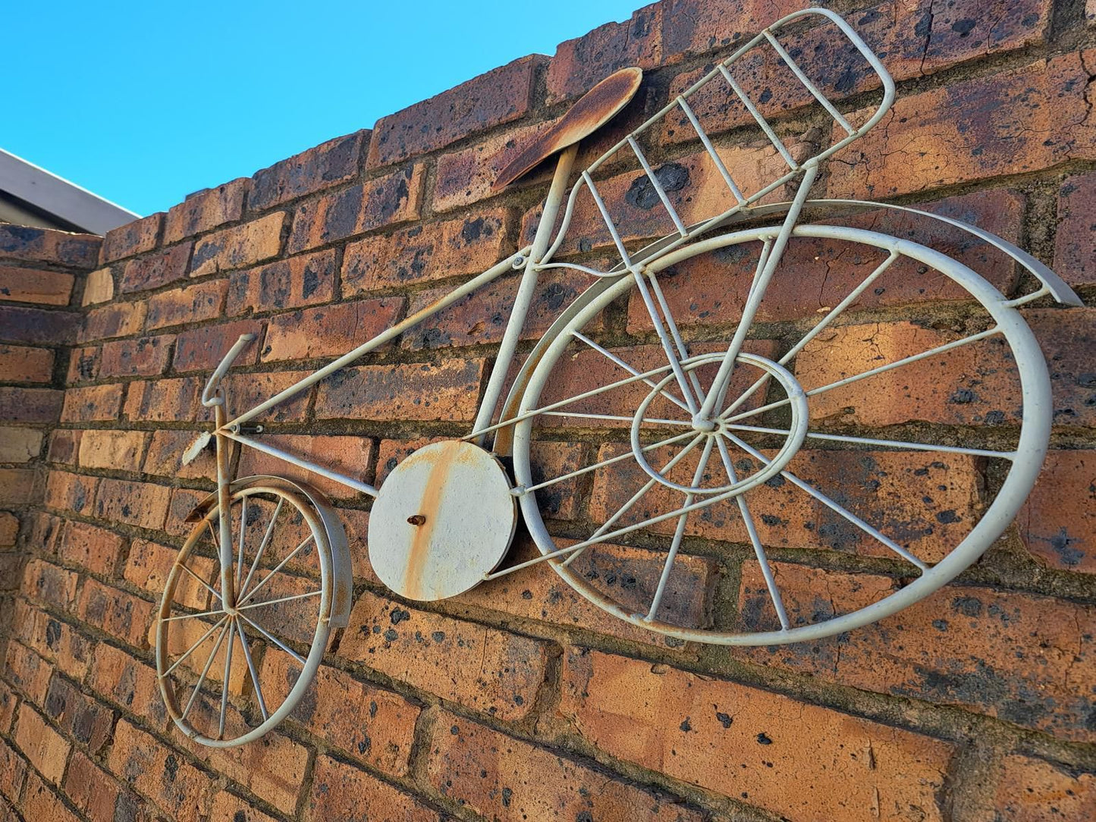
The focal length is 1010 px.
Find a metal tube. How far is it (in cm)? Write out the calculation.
Location: (383, 337)
Opposite edges: (218, 426), (527, 251)
Size in pixels = √((527 - 218)² + (426 - 251)²) = 355 px
Physical size ≈ 28.4 cm
Depth = focal length · physical size / size in pixels = 1010 · 28.4 / 355 = 80.8 cm
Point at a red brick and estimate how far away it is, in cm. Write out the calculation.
Location: (842, 268)
Opposite edges: (628, 312), (1019, 229)
Size in pixels = √((1019 - 628)² + (312 - 229)²) = 400 px
Physical size ≈ 23.5 cm
Depth = focal length · physical size / size in pixels = 1010 · 23.5 / 400 = 59.3 cm
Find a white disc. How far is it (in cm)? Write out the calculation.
Location: (442, 521)
Opposite edges: (394, 592), (487, 452)
Size in pixels = √((487 - 394)² + (592 - 452)²) = 168 px
Physical size ≈ 11.7 cm
Depth = focal length · physical size / size in pixels = 1010 · 11.7 / 168 = 70.3 cm
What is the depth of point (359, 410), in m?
0.837
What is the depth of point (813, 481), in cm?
57.8
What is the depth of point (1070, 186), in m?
0.535
